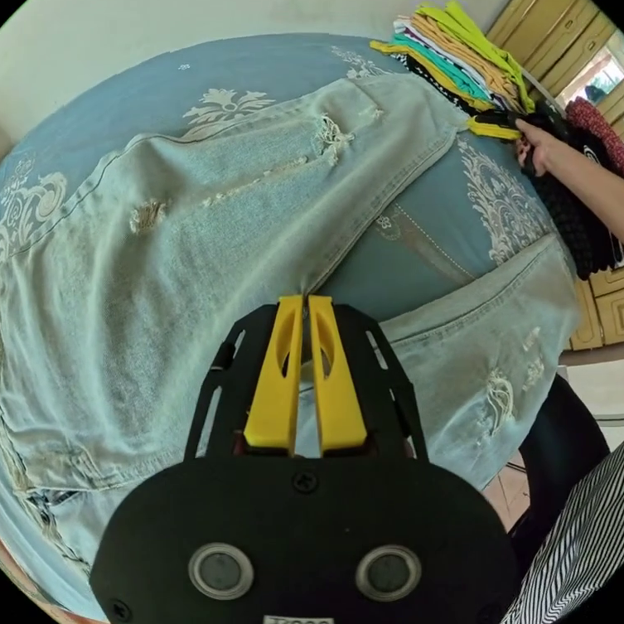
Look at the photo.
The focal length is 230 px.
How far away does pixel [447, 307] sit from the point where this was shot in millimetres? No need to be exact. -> 396 mm
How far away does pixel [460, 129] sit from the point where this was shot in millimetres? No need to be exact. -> 562 mm
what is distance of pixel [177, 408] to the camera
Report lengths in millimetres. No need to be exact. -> 264 mm
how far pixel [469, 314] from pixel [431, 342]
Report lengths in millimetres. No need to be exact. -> 124 mm
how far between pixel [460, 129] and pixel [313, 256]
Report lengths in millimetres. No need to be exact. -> 776 mm
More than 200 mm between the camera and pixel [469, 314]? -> yes
